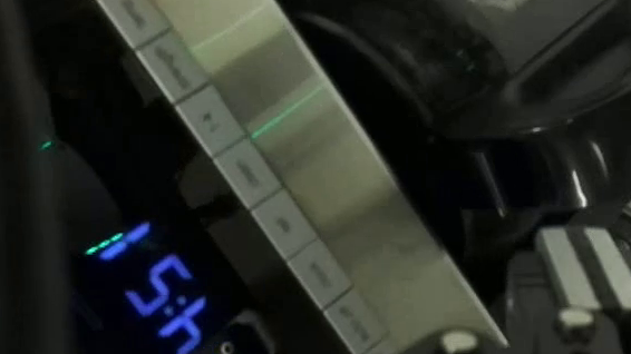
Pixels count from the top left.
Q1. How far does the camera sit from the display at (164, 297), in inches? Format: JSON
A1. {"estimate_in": 7.9}

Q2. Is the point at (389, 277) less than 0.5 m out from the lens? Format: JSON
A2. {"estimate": true}

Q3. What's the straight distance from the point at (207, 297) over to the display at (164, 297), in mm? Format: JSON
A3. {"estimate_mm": 11}

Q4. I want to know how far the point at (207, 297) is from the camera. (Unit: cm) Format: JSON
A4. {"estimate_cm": 20.5}

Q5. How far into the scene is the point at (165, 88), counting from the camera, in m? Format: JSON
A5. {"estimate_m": 0.209}

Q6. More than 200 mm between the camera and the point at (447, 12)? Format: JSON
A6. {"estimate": true}

